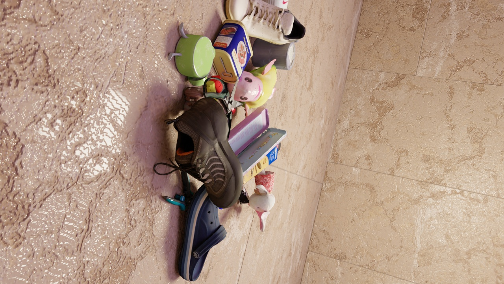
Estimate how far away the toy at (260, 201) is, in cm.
110.8
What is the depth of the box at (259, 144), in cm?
92.9
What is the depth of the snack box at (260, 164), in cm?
105.4
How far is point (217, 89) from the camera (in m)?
0.871
